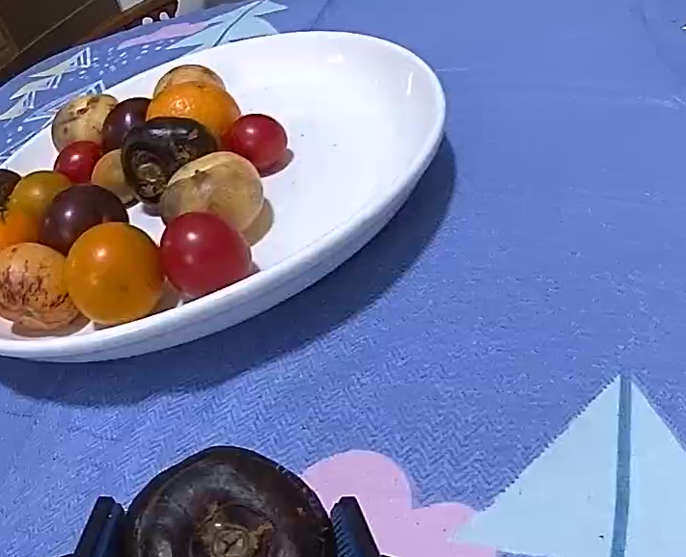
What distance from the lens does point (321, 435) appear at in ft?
0.57

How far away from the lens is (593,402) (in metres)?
0.17

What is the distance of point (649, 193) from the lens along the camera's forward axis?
231mm

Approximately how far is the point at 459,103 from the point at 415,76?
0.05 meters

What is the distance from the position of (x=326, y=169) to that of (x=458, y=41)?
0.17 m

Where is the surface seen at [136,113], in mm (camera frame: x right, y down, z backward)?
(-104, -89, -290)

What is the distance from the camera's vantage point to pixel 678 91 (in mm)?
288

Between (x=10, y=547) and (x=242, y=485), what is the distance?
0.11m

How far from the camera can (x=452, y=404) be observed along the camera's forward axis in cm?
17.4

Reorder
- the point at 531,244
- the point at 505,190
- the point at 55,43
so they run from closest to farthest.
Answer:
the point at 531,244, the point at 505,190, the point at 55,43

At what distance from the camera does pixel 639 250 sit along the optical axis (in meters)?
0.21

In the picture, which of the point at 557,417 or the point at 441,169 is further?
the point at 441,169

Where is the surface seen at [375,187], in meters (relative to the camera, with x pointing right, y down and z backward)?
(0.014, -0.038, -0.245)

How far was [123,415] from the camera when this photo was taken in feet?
0.63

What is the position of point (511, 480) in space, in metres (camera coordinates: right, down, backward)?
(0.048, 0.053, -0.152)

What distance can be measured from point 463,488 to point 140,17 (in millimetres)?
1140

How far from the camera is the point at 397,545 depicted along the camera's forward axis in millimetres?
144

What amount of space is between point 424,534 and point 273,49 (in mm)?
289

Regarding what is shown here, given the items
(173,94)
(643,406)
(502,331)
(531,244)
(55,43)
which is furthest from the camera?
(55,43)

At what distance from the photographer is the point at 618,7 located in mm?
385

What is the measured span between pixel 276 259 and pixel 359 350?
0.175ft

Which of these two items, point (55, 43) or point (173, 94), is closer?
point (173, 94)

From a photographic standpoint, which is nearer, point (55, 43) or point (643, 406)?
point (643, 406)
